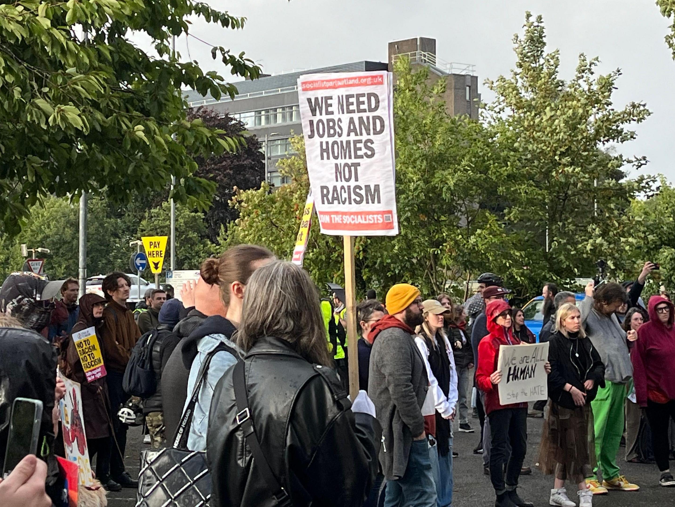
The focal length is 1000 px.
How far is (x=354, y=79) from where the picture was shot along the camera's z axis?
24.0ft

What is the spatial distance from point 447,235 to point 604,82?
5.53 meters

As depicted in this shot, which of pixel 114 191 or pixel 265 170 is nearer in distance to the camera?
pixel 114 191

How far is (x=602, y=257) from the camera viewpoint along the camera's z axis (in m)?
25.4

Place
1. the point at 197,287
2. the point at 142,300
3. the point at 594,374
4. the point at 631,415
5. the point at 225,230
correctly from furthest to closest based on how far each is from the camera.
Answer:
the point at 225,230, the point at 142,300, the point at 631,415, the point at 594,374, the point at 197,287

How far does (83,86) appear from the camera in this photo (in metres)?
8.01

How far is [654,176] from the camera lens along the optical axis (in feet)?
84.8

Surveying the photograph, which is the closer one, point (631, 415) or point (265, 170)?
point (631, 415)

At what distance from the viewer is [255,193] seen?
2969 centimetres

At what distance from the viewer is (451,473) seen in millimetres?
8367

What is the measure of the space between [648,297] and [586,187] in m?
4.39

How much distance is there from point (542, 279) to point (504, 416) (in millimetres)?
17099

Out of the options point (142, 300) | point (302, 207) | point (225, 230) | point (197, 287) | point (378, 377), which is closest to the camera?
point (197, 287)

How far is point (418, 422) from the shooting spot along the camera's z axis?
689cm

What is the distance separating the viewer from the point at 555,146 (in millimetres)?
25358

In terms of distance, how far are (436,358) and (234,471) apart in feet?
16.6

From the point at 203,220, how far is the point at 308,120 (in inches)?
2037

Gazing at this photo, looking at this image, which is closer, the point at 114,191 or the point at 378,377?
the point at 378,377

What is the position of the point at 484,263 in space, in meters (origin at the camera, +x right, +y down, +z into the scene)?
(3.76, 0.25, 25.51)

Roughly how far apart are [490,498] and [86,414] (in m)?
3.84

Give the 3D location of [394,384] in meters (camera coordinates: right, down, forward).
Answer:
(0.40, 0.91, 6.95)

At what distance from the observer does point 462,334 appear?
49.6 feet

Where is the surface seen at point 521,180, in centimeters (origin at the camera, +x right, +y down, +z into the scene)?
(468, -186, 2541)
